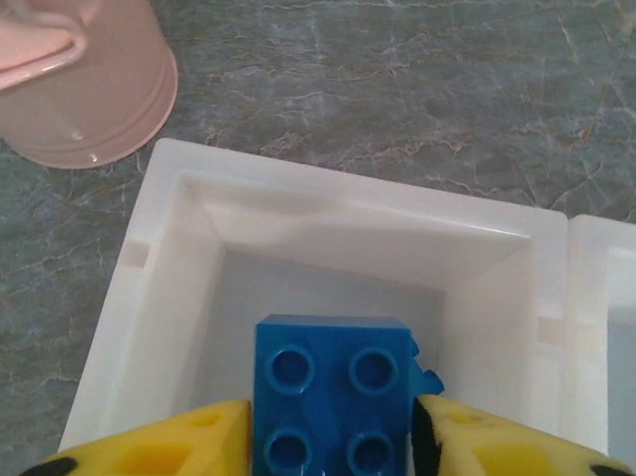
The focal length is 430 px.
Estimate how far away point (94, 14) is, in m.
0.142
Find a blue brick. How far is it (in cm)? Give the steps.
Pixel: (327, 418)
Opposite edges: (253, 418), (412, 422)
Apparent size = √((412 - 253)² + (422 - 418)²) = 159 px
Real size ≈ 3.1 cm
Distance = focal length · real size / apparent size = 430 · 3.1 / 159 = 8.4 cm
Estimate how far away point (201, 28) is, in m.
0.226
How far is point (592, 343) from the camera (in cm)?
11.2
